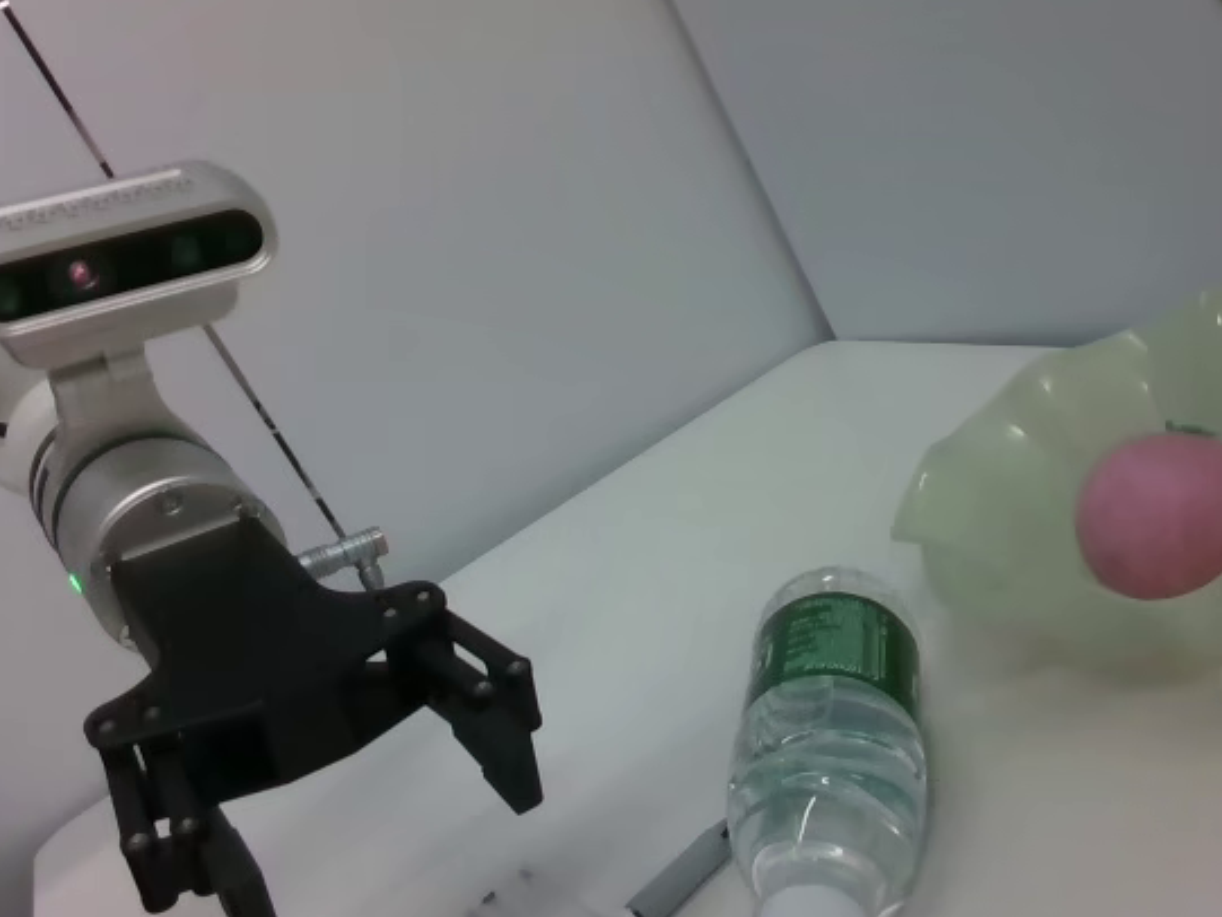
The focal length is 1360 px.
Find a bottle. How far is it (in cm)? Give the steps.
Location: (830, 773)
Edges: (730, 795), (924, 795)
Apparent size = 924 - 730 = 194 px
Real size ≈ 5.7 cm
Depth = focal length × real size / apparent size = 1360 × 5.7 / 194 = 40.0 cm
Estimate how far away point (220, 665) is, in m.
0.366
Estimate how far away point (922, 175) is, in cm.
77.0
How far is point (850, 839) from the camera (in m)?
0.372
